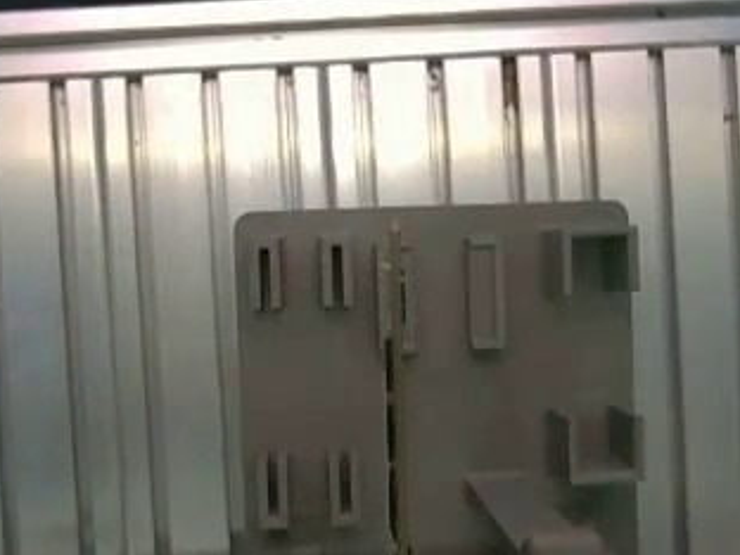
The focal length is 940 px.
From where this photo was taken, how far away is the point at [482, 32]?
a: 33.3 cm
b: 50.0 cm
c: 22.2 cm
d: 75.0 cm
b
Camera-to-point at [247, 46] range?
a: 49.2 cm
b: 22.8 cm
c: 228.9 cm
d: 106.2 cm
a
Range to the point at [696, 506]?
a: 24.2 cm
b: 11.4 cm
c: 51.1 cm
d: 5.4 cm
c
